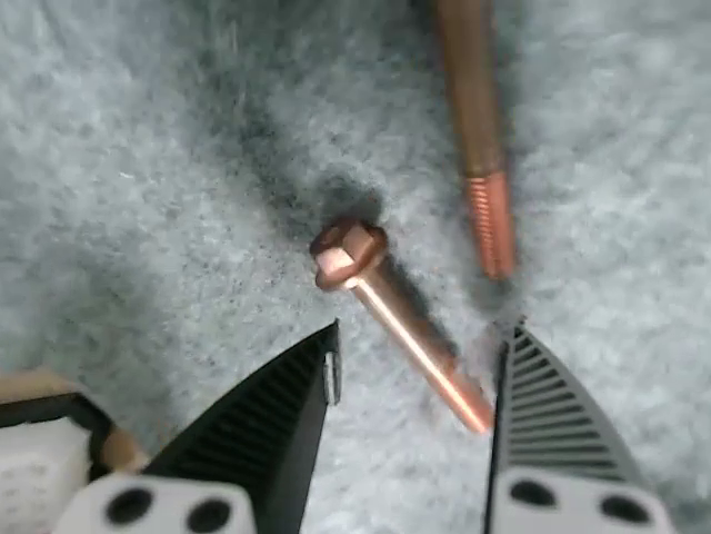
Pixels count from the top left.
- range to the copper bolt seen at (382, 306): 12.6 cm
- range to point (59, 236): 13.3 cm
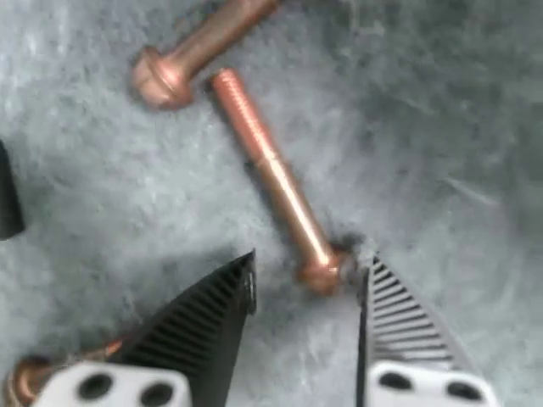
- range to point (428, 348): 8.2 cm
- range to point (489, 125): 10.9 cm
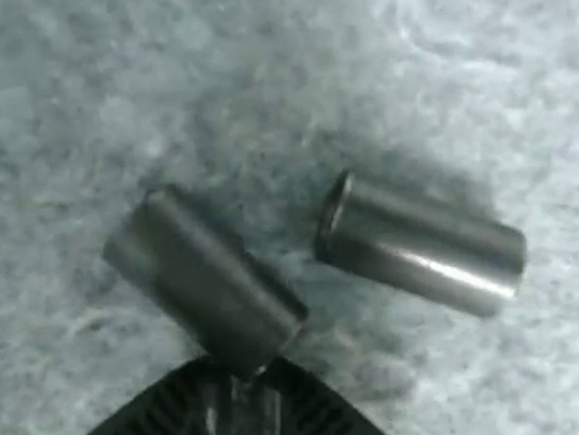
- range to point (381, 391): 11.2 cm
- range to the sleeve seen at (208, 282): 9.7 cm
